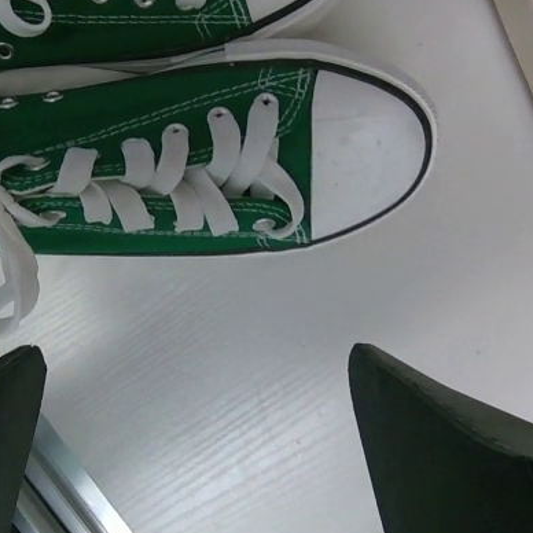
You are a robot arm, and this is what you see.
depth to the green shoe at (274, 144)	208mm.
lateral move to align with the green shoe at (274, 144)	30mm right.
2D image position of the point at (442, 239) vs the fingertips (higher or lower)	Higher.
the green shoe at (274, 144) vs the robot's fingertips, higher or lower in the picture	Higher.
